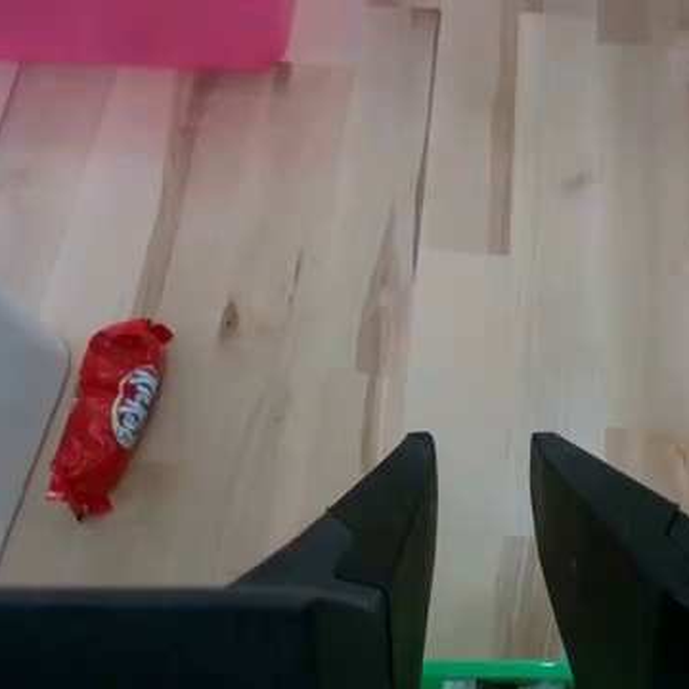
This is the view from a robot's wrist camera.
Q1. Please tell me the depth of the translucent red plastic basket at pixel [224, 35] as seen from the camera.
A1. 30.9 cm

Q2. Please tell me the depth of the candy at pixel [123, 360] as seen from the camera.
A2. 26.1 cm

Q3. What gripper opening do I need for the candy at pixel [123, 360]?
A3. 2.8 cm

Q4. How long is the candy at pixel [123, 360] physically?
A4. 8.3 cm

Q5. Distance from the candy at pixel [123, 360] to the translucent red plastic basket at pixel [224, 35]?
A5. 17.1 cm

